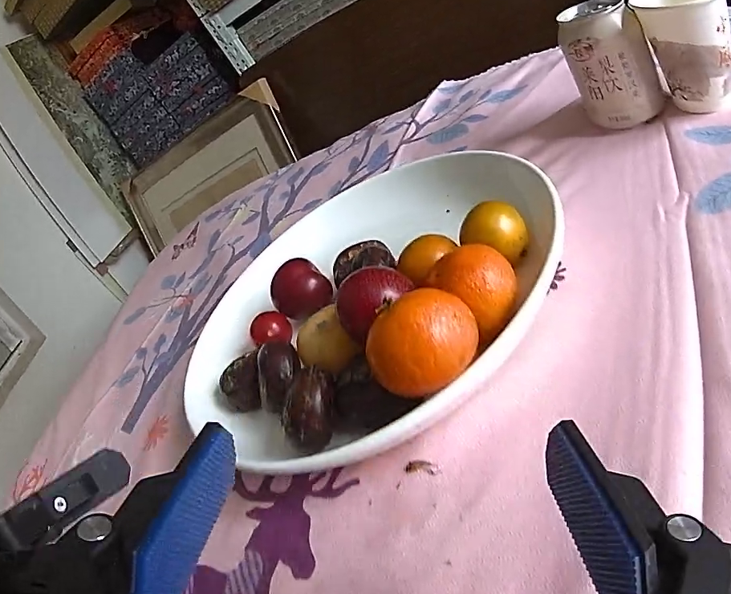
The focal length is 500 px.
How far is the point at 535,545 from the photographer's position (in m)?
0.153

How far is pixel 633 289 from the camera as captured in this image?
0.685 feet

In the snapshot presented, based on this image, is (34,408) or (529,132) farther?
(34,408)

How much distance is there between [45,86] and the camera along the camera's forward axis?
4.232ft

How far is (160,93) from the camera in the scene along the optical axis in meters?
1.375

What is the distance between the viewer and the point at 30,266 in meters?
1.224

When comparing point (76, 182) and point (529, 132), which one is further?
point (76, 182)

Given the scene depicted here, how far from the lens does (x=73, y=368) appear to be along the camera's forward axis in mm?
1280

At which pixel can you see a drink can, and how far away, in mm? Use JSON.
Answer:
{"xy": [611, 74], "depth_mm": 283}

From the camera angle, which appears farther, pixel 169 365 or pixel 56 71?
pixel 56 71

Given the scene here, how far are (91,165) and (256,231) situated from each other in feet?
4.090

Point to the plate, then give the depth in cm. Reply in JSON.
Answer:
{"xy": [430, 186], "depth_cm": 35.8}

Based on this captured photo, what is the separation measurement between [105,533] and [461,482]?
152 mm

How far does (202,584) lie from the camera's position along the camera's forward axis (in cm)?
22.0

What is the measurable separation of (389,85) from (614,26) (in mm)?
917

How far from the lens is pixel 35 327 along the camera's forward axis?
1.215 m

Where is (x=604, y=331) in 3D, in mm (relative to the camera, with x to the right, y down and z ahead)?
(107, 15, 204)

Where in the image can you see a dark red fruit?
(374,299)

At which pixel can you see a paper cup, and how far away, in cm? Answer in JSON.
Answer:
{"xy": [691, 46], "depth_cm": 23.4}

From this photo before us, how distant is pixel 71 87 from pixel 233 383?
64.80 inches

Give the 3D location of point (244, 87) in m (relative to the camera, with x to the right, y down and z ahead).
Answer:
(-0.330, -0.559, 1.218)

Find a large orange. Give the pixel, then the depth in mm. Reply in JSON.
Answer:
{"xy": [422, 343], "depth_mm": 180}
